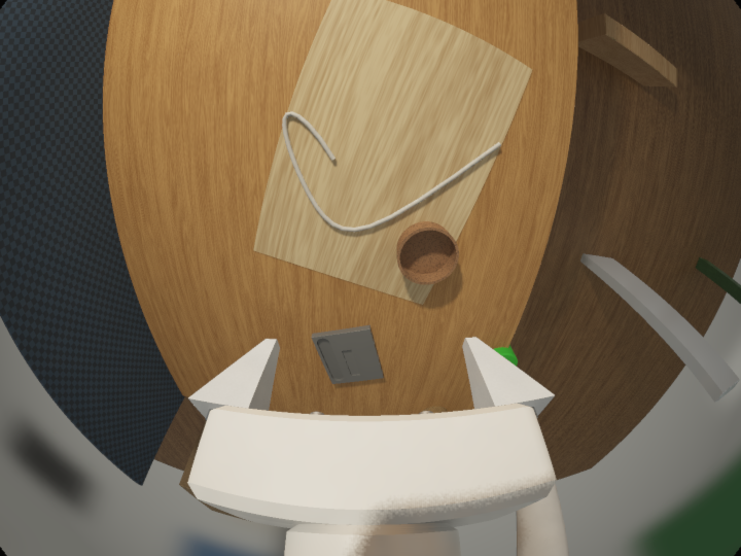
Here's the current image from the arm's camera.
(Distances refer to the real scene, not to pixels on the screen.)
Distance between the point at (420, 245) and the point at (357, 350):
22.7 centimetres
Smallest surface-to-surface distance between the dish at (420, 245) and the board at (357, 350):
12.4 centimetres
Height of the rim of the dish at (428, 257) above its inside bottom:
2.4 centimetres
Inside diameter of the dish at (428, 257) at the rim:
8.2 centimetres
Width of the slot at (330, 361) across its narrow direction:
2.4 centimetres
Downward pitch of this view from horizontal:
61 degrees
